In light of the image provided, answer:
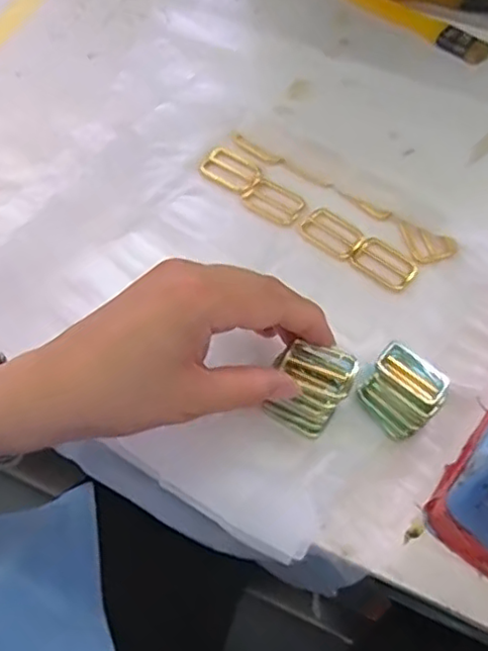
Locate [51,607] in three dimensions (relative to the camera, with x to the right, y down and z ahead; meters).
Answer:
(-0.135, 0.197, 0.458)

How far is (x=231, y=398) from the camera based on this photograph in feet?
1.145

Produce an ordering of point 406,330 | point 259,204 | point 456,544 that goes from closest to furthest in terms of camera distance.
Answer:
point 456,544, point 406,330, point 259,204

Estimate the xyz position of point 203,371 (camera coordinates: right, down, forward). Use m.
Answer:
(-0.021, 0.024, 0.335)

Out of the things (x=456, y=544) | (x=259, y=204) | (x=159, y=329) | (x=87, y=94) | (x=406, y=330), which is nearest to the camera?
(x=159, y=329)

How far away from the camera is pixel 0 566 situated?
477 millimetres

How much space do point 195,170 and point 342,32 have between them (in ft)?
0.667

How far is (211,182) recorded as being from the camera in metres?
0.502

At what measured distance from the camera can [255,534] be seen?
1.116ft

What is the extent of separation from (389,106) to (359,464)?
31.3 centimetres

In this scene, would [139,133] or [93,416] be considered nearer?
[93,416]

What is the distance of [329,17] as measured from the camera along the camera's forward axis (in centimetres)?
59.1

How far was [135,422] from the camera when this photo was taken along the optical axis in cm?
33.3

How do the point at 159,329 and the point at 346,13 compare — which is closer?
the point at 159,329

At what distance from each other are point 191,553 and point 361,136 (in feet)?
1.285

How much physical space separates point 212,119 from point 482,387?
0.958ft

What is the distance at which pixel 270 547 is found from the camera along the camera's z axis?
0.335 metres

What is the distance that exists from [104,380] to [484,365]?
0.795 feet

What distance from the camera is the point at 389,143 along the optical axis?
0.520 meters

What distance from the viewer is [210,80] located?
1.768 ft

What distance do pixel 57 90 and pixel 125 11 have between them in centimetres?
11.5

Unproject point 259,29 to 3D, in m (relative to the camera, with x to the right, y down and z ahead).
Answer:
(0.014, -0.265, 0.590)
